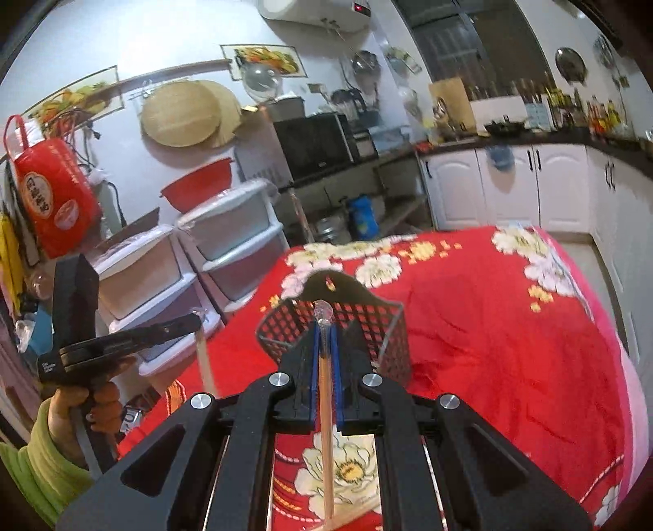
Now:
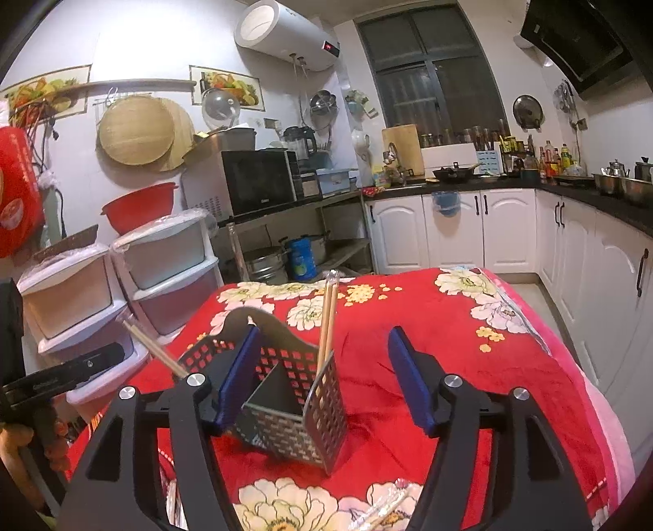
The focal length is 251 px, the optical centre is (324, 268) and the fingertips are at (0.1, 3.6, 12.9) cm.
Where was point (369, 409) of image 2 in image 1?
[431, 360]
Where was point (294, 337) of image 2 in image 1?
[368, 293]
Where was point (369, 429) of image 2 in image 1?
[431, 378]
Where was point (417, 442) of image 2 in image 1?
[471, 391]
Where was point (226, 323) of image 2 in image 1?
[306, 287]
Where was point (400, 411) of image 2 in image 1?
[458, 362]
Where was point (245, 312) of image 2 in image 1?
[324, 277]
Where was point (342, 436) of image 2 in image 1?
[408, 383]
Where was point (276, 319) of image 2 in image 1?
[348, 278]
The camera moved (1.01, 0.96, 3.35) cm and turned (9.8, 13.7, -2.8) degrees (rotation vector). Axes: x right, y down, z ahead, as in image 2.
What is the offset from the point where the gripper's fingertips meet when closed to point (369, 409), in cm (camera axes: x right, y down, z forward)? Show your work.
Same point in image 1: (431, 360)
Lens distortion: too large to triangulate
Depth by eye: about 25.8 cm
Right of the camera: about 5.3 cm
Down from the camera: about 16.6 cm
From the fingertips = (right, down, depth) - fingertips = (5.3, 16.6, 25.8) - (0.1, 3.6, 12.9) = (5.2, 13.0, 12.9) cm
Between the fingers? no
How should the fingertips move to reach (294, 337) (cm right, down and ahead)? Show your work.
Same point in image 1: (368, 293)
Lens distortion: too large to triangulate
Depth by eye: about 23.0 cm
Right of the camera: about -2.8 cm
Down from the camera: about 6.5 cm
From the fingertips = (right, down, depth) - fingertips = (-2.8, 6.5, 23.0) - (0.1, 3.6, 12.9) = (-2.9, 2.9, 10.1) cm
Between the fingers? no
